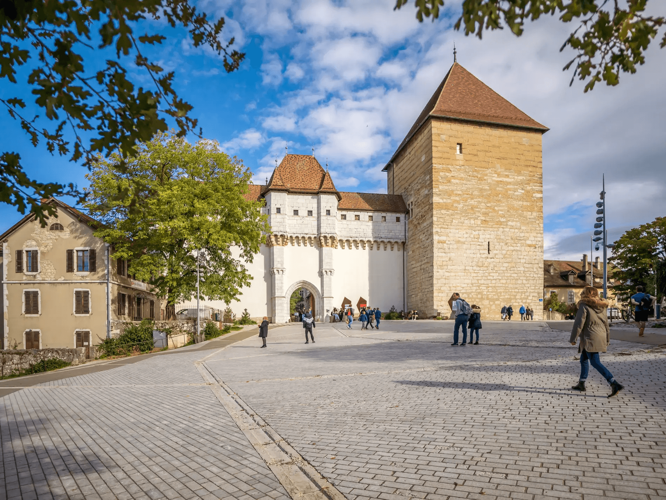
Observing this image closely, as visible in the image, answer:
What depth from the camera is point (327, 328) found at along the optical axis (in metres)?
32.0

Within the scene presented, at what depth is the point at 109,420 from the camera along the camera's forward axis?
767 centimetres

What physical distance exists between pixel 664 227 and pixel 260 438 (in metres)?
49.9

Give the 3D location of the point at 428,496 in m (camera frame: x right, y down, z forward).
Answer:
(0.79, 2.04, 3.95)

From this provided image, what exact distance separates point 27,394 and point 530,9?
12.7m

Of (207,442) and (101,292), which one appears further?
(101,292)

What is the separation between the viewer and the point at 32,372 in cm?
1955

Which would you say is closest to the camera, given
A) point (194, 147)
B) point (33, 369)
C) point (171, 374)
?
point (171, 374)

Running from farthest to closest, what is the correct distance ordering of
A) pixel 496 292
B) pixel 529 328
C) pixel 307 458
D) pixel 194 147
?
1. pixel 496 292
2. pixel 194 147
3. pixel 529 328
4. pixel 307 458

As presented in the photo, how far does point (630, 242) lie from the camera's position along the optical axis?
45.7m

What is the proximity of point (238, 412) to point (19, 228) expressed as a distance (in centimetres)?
2865

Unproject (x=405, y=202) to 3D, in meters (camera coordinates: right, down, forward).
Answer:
(7.35, -4.77, 48.31)

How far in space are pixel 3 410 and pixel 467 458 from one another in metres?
8.97

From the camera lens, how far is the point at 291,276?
4441 centimetres

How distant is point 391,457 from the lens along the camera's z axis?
4.98 meters

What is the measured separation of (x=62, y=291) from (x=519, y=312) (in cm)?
3433

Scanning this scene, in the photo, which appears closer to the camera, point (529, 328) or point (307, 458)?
point (307, 458)

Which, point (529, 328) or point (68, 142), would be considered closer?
point (68, 142)

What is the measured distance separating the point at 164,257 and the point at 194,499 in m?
24.8

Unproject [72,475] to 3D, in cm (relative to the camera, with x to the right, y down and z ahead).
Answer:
(-274, 237, 503)

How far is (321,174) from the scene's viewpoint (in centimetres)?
4703

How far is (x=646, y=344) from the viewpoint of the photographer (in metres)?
13.5

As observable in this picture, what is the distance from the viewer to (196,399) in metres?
9.09
